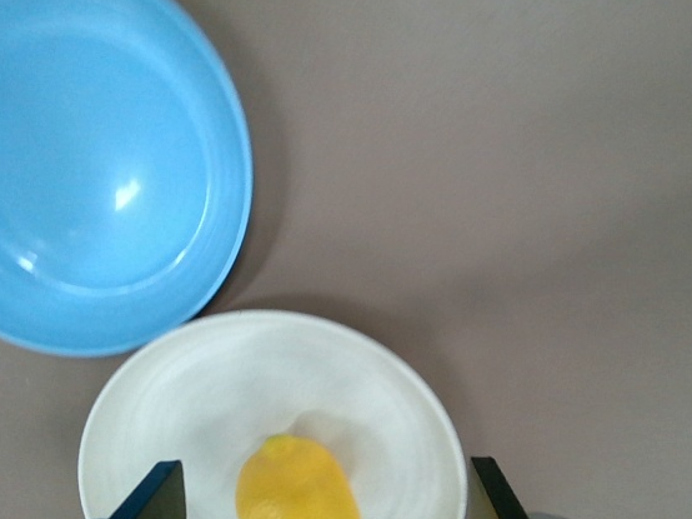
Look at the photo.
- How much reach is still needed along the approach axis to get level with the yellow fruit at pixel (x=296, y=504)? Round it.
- 0.07 metres ahead.
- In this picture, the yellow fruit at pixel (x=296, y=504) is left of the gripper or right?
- Left, judging by the image.
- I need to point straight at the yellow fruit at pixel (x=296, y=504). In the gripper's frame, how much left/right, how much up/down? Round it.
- Go 0.02 metres to the left and 0.06 metres down.
